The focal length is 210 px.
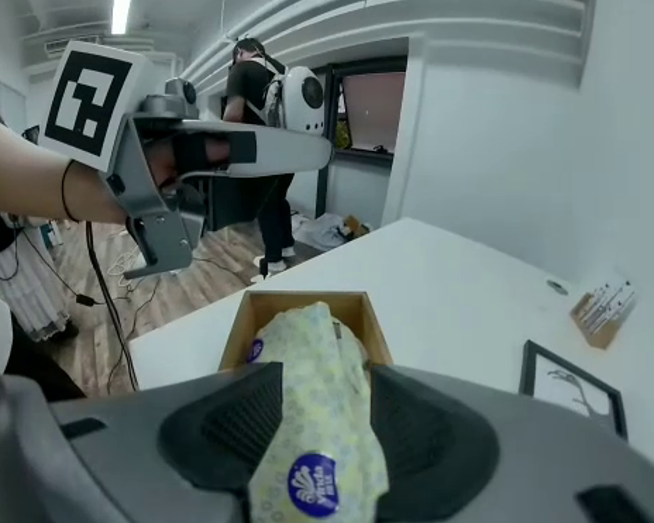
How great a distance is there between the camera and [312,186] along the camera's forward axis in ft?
7.161

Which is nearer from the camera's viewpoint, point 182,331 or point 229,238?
point 182,331

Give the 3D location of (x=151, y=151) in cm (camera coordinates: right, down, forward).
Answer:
(-10.7, -6.7, 9.9)

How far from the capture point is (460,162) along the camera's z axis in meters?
1.041

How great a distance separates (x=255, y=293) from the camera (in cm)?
19.5

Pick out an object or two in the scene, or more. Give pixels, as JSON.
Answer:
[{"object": "box", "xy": [296, 308]}, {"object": "tissue pack", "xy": [313, 460]}, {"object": "person", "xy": [260, 85]}]

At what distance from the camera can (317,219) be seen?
7.000 ft

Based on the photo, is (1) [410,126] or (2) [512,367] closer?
(2) [512,367]

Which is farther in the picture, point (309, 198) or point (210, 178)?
point (309, 198)

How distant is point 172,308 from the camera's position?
3.877 ft

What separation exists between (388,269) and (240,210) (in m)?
0.298

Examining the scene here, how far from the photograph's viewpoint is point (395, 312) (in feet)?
0.971

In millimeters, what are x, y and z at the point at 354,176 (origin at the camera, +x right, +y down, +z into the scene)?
(250, -770, 1845)

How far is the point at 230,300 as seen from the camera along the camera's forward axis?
0.936ft

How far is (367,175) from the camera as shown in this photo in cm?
175.5

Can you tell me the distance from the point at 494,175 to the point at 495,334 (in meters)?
1.105

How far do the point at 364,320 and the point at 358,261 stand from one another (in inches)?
8.53

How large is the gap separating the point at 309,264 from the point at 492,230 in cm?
120.0
